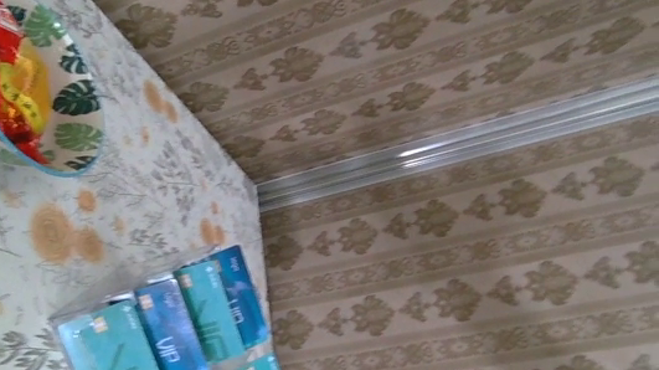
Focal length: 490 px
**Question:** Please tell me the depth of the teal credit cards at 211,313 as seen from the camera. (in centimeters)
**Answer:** It's 39.5 centimeters away.

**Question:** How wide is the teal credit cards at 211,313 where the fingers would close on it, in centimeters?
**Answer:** Best guess: 3.1 centimeters.

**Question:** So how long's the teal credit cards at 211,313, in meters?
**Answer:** 0.083 meters.

